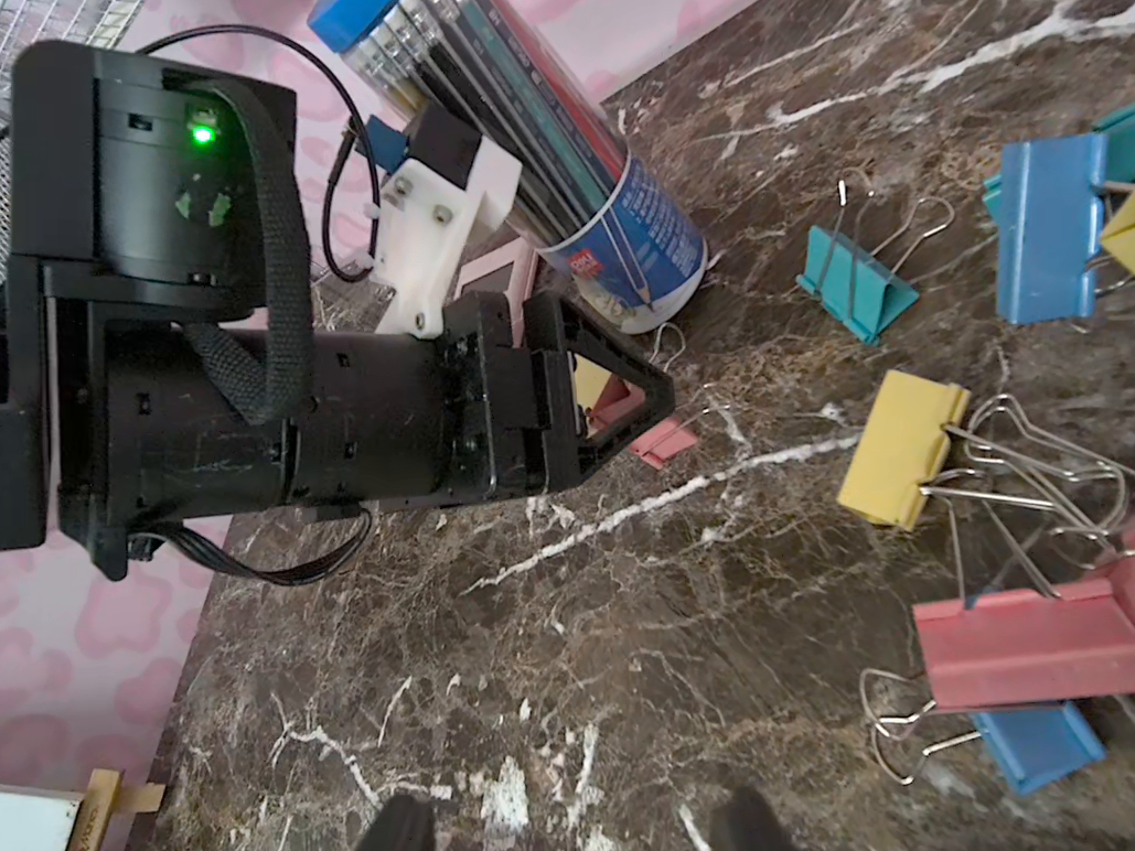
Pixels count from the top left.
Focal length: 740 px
Of the blue binder clip at (1048, 170) and the yellow clip at (901, 450), which is a longer way from the camera?
=> yellow clip
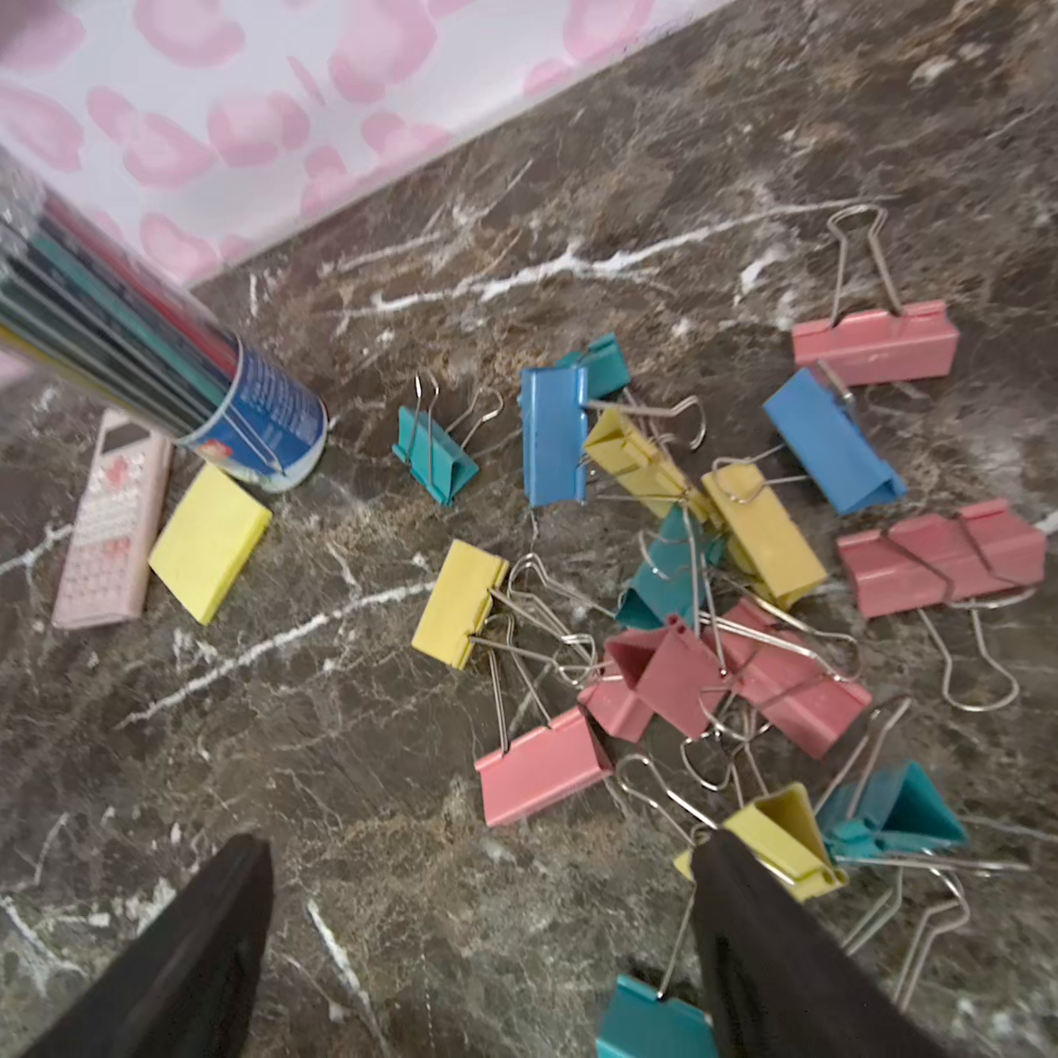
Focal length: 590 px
Of the yellow clip at (457, 607) and the pink clip at (933, 560), which is a longer way from the camera?
=> yellow clip
